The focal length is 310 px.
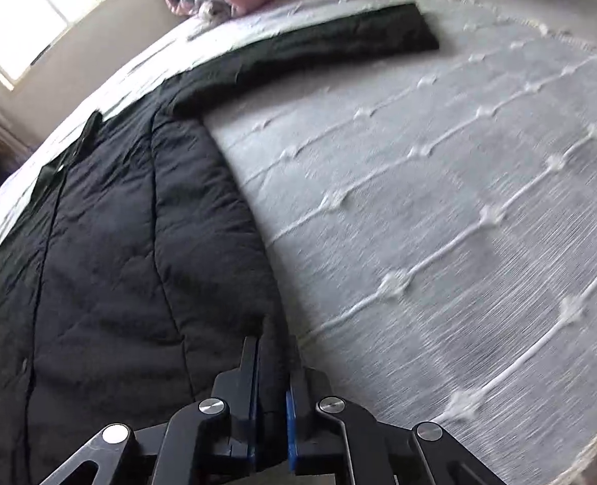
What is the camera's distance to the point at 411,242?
173 millimetres

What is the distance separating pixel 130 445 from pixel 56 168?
745mm

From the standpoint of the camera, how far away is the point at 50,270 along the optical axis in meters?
0.308

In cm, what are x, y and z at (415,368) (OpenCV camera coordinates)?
(5.7, 5.9, 13.5)

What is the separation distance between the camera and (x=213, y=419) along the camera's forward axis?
6.9cm

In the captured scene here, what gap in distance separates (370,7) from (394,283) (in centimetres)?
46.9

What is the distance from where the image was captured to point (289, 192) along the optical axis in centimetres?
23.1

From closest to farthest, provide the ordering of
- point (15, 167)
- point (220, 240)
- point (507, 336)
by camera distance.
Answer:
1. point (507, 336)
2. point (220, 240)
3. point (15, 167)

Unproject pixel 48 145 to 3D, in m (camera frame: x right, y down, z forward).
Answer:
(-1.102, -0.462, 1.037)

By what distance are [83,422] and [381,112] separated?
34.4cm

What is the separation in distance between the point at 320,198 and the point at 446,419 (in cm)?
15.7

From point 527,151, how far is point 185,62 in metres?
0.691

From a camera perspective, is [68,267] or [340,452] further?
[68,267]

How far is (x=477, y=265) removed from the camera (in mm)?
149

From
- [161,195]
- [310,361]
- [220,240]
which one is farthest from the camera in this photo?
[161,195]

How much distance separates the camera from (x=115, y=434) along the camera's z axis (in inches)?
2.27

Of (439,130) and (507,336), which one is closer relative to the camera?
(507,336)

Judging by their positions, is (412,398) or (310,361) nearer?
(412,398)

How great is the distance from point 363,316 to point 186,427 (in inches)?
4.48

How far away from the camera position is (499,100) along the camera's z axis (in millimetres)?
203

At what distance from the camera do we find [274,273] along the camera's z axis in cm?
19.6

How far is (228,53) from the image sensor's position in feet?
1.398

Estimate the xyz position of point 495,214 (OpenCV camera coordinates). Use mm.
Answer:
(115, -17, 158)
